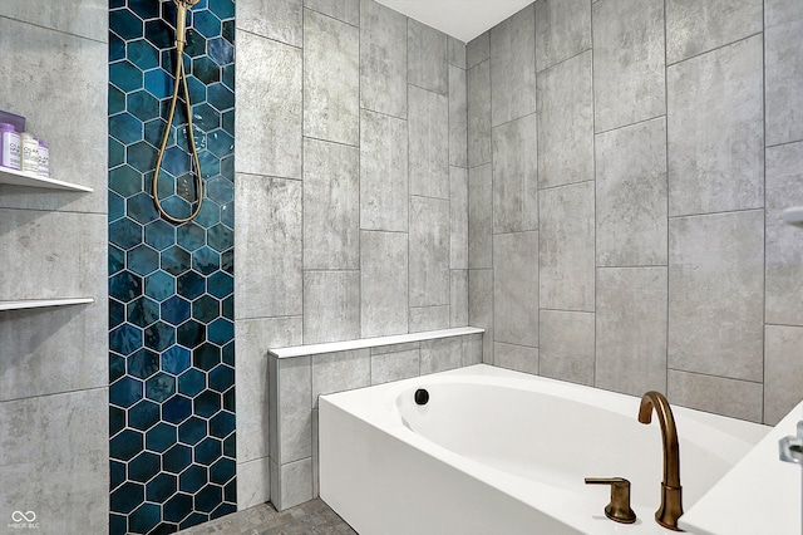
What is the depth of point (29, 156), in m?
1.47
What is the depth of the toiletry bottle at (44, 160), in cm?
154.9
